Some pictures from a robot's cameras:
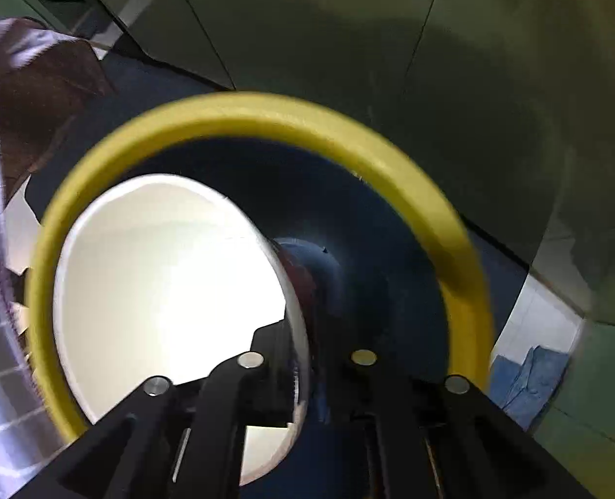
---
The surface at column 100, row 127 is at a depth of 82.4 centimetres.
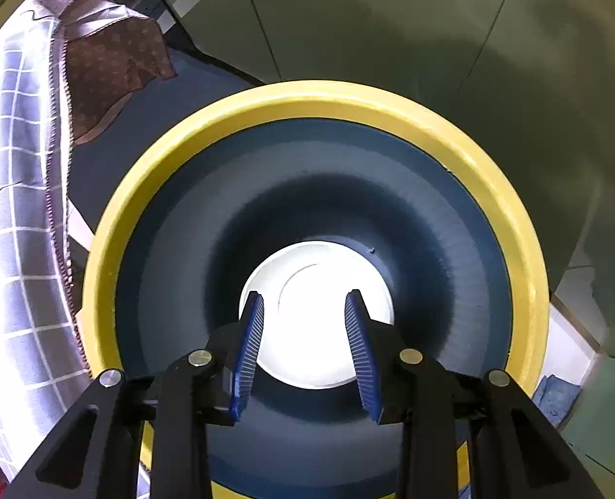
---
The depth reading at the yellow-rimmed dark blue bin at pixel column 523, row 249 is 10.9 centimetres.
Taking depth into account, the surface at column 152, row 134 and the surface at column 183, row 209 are 95.3 centimetres apart.
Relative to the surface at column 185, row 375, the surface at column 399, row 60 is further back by 29.4 centimetres.
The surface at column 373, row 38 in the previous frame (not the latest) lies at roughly 28.7 centimetres from the camera.
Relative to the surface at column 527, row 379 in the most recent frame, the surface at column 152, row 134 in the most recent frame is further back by 79.7 centimetres.
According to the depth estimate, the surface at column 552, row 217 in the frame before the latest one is 38.9 centimetres from the camera.
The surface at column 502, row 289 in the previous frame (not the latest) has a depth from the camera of 73.0 centimetres.
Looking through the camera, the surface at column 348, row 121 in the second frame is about 13.8 centimetres away.
